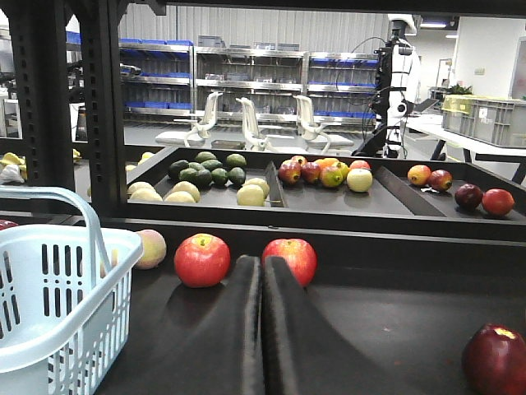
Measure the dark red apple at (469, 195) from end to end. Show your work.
Actual span ≈ 7.4 cm
Endpoints: (460, 206), (477, 186)
Span in the image = √((477 - 460)² + (206 - 186)²) = 26 px
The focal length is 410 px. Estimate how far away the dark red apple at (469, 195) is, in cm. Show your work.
Distance = focal length · actual span / span in the image = 410 · 7.4 / 26 = 116.7 cm
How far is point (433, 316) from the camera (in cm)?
66.5
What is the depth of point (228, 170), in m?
1.546
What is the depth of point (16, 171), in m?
1.281
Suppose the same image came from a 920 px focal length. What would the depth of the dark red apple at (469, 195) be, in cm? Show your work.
Distance = focal length · actual span / span in the image = 920 · 7.4 / 26 = 261.8 cm
